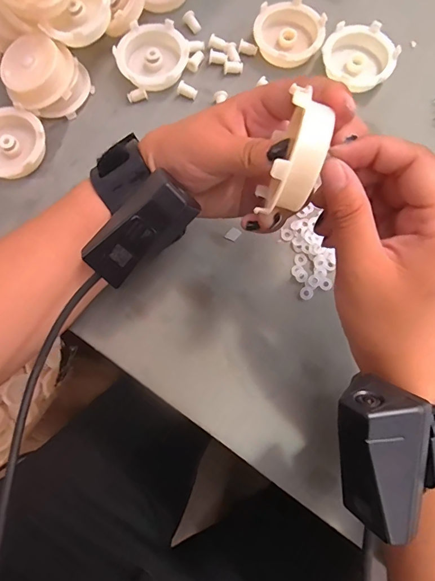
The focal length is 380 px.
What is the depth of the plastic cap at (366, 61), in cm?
32.0
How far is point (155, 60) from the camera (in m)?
0.32
